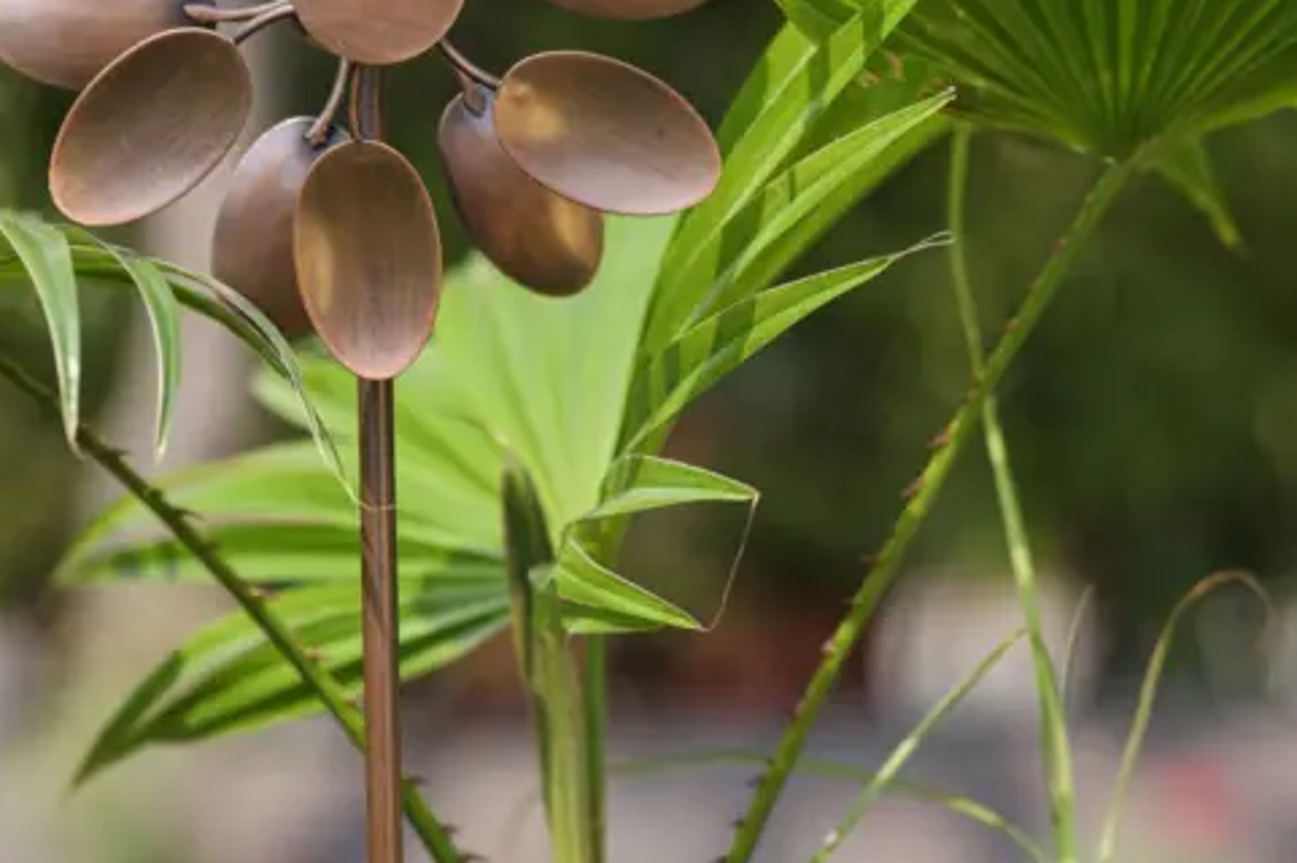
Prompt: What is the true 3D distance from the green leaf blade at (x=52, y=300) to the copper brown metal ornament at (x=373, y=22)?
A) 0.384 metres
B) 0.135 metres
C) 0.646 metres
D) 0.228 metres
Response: B

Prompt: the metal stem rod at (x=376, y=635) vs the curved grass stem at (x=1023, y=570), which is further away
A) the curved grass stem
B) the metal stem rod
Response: A

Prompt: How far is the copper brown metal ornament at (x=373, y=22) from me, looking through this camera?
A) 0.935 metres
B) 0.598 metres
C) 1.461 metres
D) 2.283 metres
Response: A

